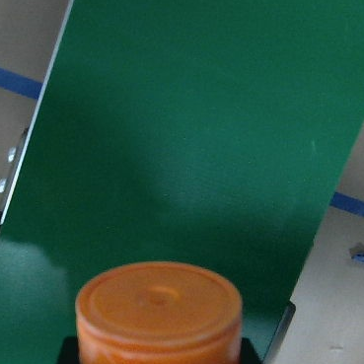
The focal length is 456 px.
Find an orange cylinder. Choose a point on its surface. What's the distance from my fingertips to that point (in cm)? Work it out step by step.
Where the fingertips would meet: at (160, 359), depth: about 16.0 cm
Orange cylinder: at (159, 351), depth: about 12.1 cm
Forward = object depth - fingertip depth = 12.1 - 16.0 = -3.9 cm
Right of the fingertips: about -0.3 cm
Down from the fingertips: about -1.6 cm
Straight-line distance = sqrt(forward^2 + right^2 + down^2) = sqrt((-3.9)^2 + (-0.3)^2 + (-1.6)^2) = 4.2 cm
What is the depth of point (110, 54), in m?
0.192
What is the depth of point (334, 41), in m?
0.208
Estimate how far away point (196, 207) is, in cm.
21.4
